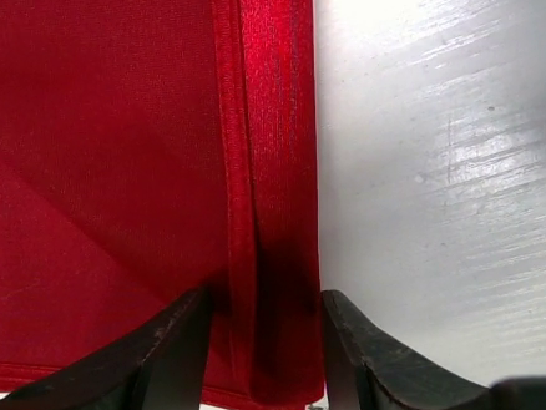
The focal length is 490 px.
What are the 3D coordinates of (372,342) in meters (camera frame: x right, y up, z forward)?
(0.020, -0.028, 0.097)

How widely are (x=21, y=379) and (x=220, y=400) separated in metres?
0.077

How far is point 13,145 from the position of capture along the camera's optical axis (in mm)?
157

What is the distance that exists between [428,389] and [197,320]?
73 mm

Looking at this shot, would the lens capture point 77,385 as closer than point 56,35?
Yes

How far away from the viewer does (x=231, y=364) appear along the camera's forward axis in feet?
0.544

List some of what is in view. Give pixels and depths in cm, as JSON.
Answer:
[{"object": "bright red cloth napkin", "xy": [67, 127], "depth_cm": 15.3}]

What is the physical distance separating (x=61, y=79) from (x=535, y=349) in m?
0.173

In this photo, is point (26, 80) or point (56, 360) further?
point (56, 360)

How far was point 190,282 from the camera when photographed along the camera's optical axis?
16.1cm

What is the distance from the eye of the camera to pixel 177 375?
0.104 metres

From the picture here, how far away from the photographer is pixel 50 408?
0.060m

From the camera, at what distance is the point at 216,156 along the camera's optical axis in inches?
5.77

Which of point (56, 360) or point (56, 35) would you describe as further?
point (56, 360)

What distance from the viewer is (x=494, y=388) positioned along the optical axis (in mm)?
36

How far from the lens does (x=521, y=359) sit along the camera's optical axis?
0.158 meters

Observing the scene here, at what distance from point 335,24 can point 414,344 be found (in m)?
0.104

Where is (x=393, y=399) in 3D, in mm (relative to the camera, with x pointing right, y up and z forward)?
(17, -27, 65)
